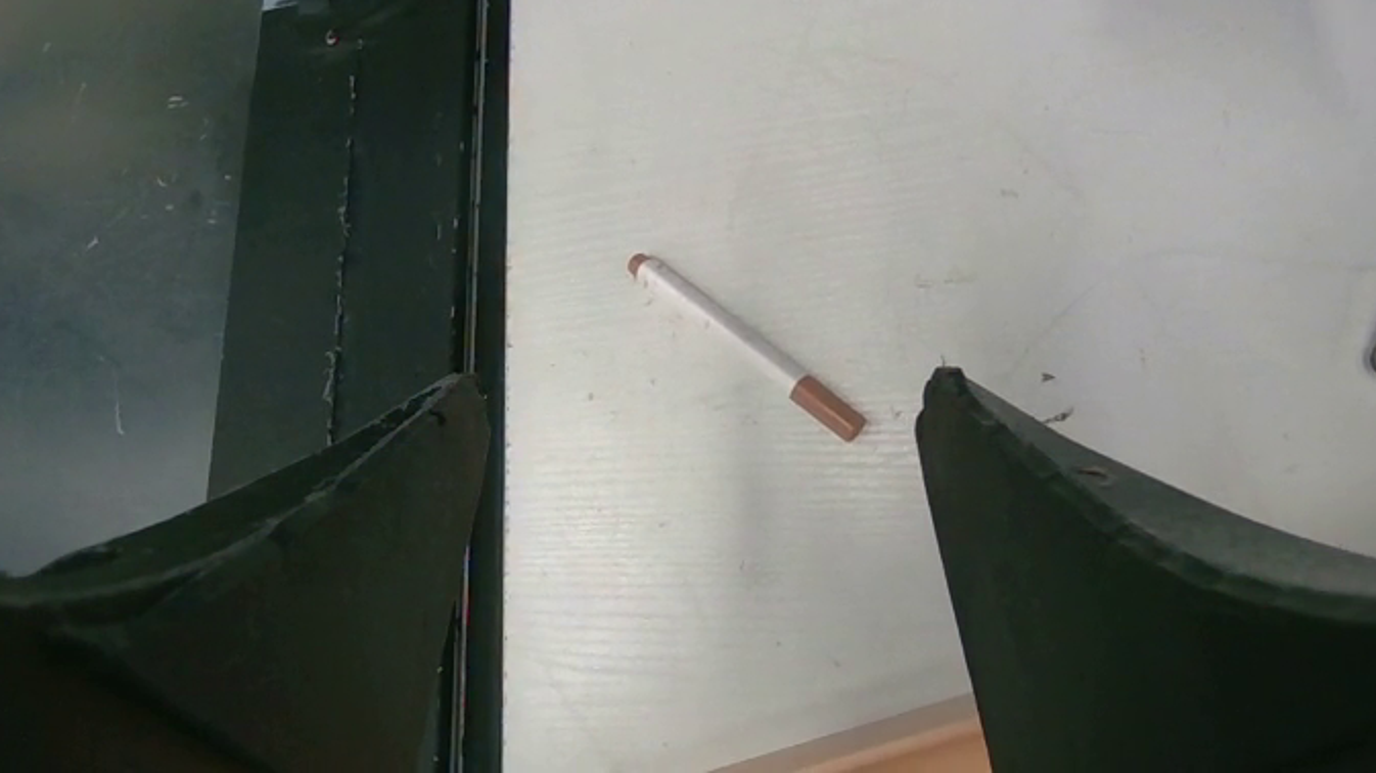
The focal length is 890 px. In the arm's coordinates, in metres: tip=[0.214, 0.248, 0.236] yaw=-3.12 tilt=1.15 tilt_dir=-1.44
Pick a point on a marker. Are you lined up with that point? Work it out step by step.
Marker: at (824, 405)
Going straight down, the gripper lands at: (834, 469)
Gap right in the picture ≈ -0.002 m
Gap up in the picture ≈ 0.025 m
Picture right, in the arm's axes = (cos(yaw), sin(yaw)) = (cos(-3.12), sin(-3.12)) = (-1.000, -0.022)
Picture up, in the arm's axes = (-sin(yaw), cos(yaw)) = (0.022, -1.000)
Move = gap right * picture right + gap up * picture up = -0.002 * (-1.000, -0.022) + 0.025 * (0.022, -1.000) = (0.003, -0.025) m
Target = tip + move = (0.214, 0.248) + (0.003, -0.025) = (0.217, 0.223) m
Length of the move = sqrt(0.003^2 + (-0.025)^2) = 0.025 m
Lined up (within 0.02 m)? 0.025 >= 0.02, so no
